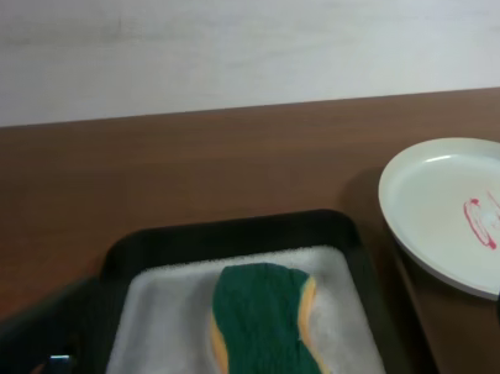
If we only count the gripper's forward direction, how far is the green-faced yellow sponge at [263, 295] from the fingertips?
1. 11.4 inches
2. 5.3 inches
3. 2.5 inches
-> 2. 5.3 inches
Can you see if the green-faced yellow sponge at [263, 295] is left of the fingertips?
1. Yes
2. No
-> 1. Yes
